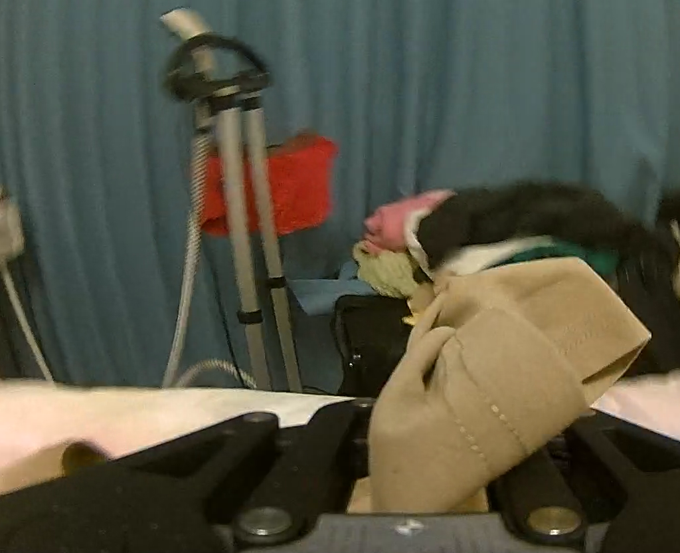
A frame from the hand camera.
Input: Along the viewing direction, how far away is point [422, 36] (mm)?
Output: approx. 1249 millimetres
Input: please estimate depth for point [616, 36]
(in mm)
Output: approx. 1123 millimetres
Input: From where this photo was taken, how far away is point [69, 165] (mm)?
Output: approx. 1511 millimetres
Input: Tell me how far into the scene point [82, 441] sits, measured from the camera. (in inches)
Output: approx. 13.4 inches
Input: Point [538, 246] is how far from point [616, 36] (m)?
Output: approx. 0.763 metres
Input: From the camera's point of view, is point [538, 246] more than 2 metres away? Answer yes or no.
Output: no
